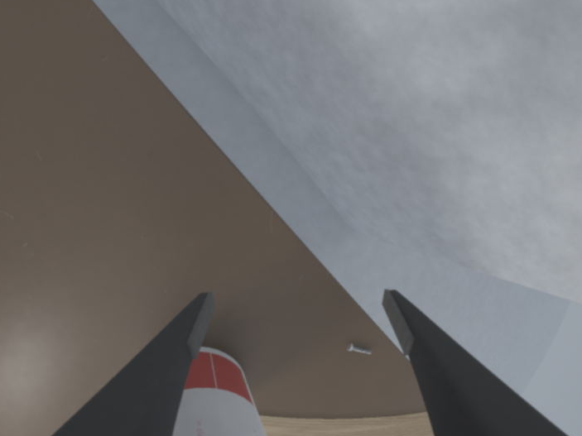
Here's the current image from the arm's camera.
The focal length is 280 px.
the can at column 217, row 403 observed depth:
12.9cm
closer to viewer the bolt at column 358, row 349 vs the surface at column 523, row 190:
The bolt at column 358, row 349
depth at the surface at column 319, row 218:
108.0cm
